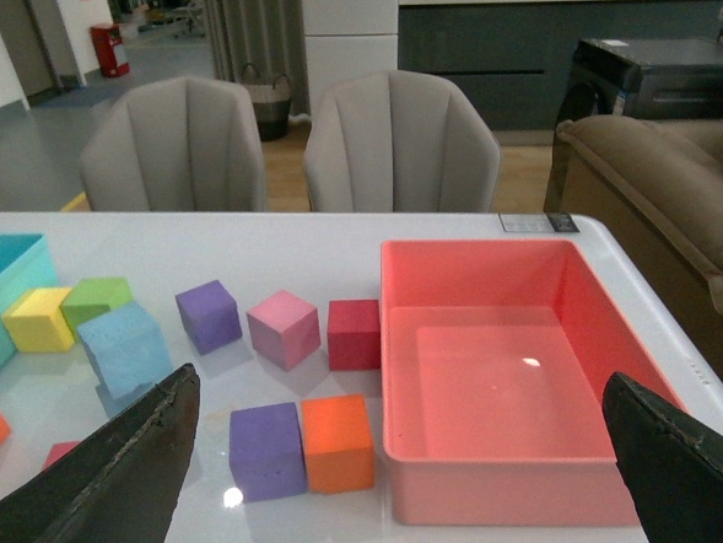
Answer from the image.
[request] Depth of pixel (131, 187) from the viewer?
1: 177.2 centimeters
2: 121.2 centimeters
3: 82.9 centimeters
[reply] 2: 121.2 centimeters
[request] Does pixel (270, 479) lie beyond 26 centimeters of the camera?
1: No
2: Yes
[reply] 2: Yes
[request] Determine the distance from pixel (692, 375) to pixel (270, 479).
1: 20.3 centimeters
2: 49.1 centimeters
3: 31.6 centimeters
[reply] 2: 49.1 centimeters
